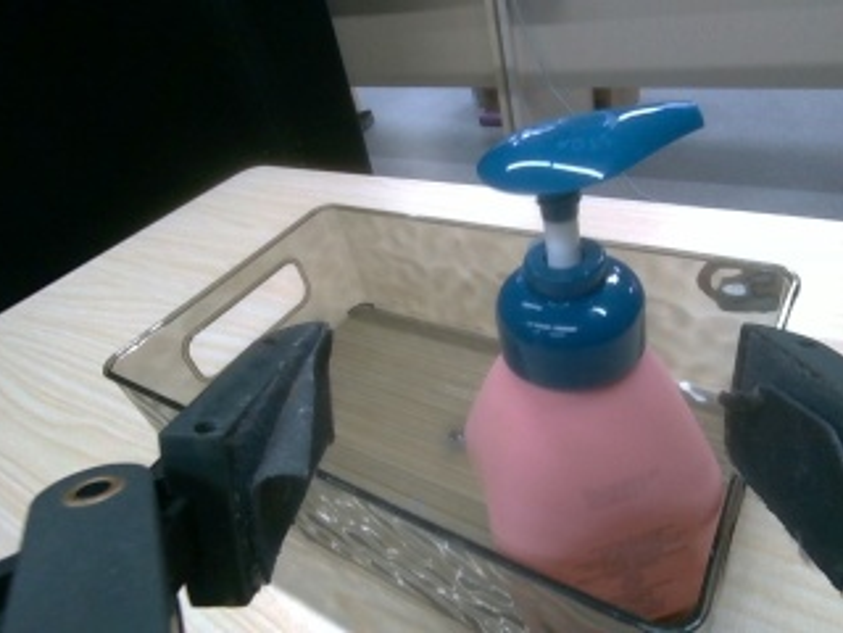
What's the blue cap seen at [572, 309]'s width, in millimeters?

35 millimeters

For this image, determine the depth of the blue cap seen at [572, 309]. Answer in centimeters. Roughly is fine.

14 centimeters

